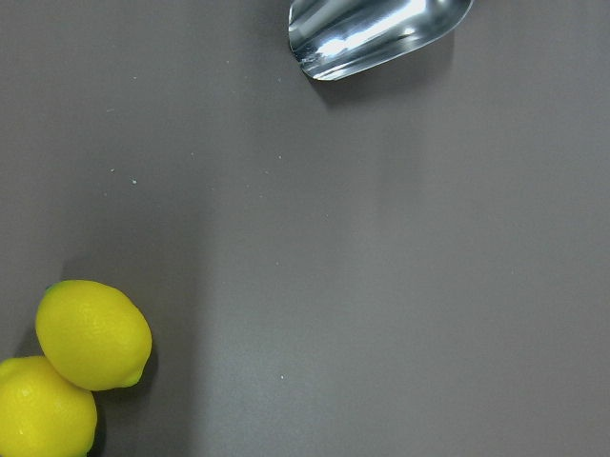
Comparing the point at (521, 88) and the point at (33, 372), the more distant object is the point at (521, 88).
Looking through the camera, the point at (503, 101) is about 0.367 m away.
The distance from the camera to the point at (269, 220) is 0.361 m.
The distance between the lens and the point at (71, 152) is 0.353 m.
The point at (555, 262) has a depth from the camera of 0.373 m.
The distance from the camera to the point at (250, 371) is 0.363 m.
Between the point at (71, 152) and the point at (269, 220), the distance is 0.167 m.
